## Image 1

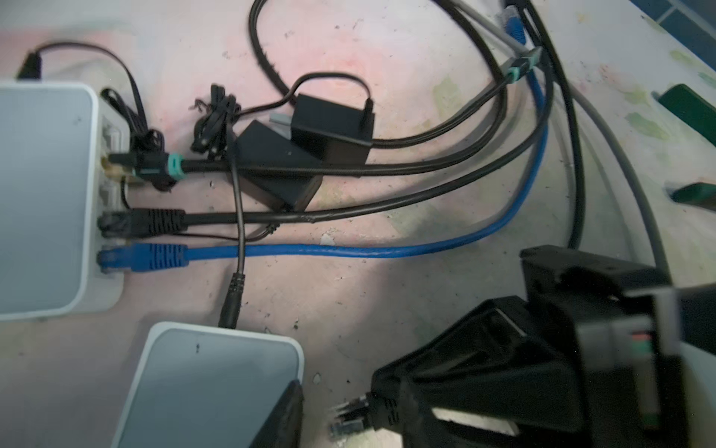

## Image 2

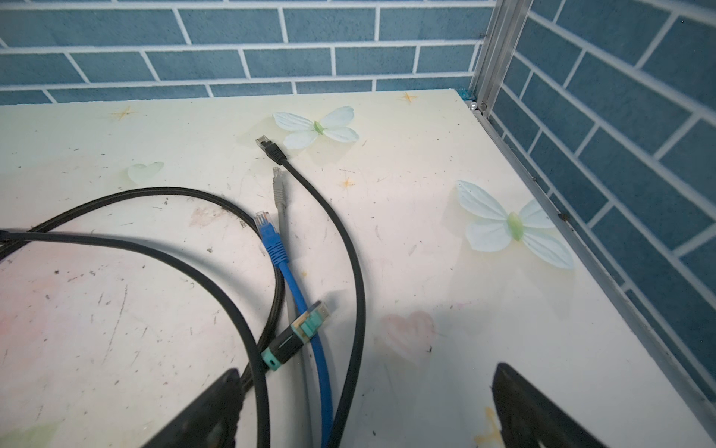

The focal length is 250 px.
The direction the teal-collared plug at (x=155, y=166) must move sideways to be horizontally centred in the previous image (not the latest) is right.
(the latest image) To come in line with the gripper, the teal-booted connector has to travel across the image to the right.
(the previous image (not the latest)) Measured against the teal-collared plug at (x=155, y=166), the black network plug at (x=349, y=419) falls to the right in the image.
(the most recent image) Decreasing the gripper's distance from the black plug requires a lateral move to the left.
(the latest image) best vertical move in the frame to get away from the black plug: down
